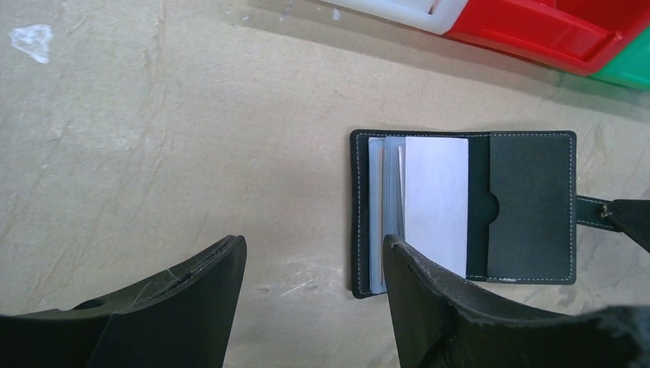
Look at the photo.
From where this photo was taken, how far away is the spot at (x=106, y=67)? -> Maybe 16.0 centimeters.
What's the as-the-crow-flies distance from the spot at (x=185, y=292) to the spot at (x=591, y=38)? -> Around 26.1 centimeters, point to point.
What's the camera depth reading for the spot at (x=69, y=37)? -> Maybe 15.4 centimeters.
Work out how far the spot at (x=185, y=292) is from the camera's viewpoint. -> 8.4 centimeters.
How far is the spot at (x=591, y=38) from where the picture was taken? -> Estimated at 20.2 centimeters.
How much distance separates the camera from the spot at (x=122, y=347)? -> Somewhere near 5.9 centimeters.
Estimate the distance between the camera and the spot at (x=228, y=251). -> 11.9 centimeters.
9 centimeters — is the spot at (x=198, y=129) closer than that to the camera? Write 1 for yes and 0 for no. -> 0
